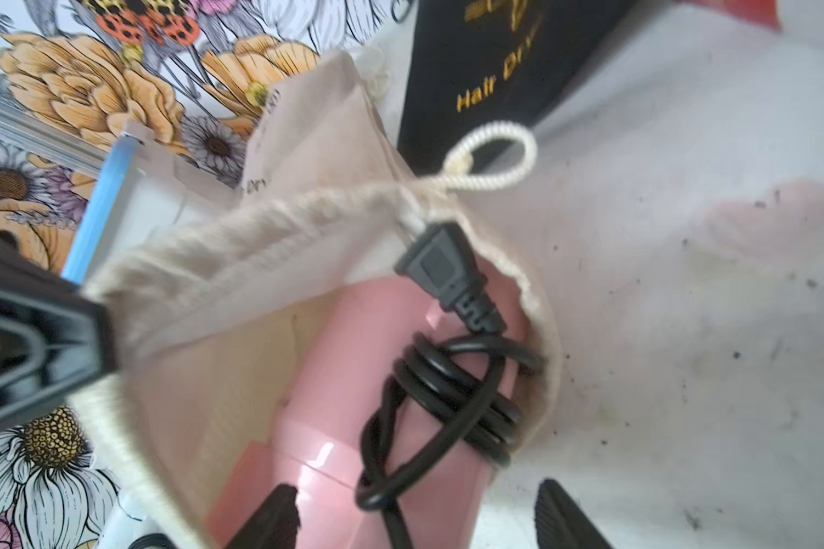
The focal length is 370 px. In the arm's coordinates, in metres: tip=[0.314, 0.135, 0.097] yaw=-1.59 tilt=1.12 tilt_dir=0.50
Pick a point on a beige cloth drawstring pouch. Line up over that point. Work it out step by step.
Beige cloth drawstring pouch: at (214, 247)
Where the gripper would land: (414, 499)
Gap right in the picture ~ -0.019 m
Gap up in the picture ~ 0.055 m
Picture right, in the arm's axes = (cos(yaw), sin(yaw)) = (cos(-1.59), sin(-1.59)) = (-0.019, -1.000)
Picture up, in the arm's axes = (-sin(yaw), cos(yaw)) = (1.000, -0.019)
Move = gap right * picture right + gap up * picture up = -0.019 * (-0.019, -1.000) + 0.055 * (1.000, -0.019) = (0.055, 0.018) m
Goal = tip + move = (0.314, 0.135) + (0.055, 0.018) = (0.369, 0.153) m
Distance to move = sqrt(0.055**2 + 0.018**2) = 0.058 m
Lined up to begin with (within 0.02 m)? 0.058 >= 0.02, so no
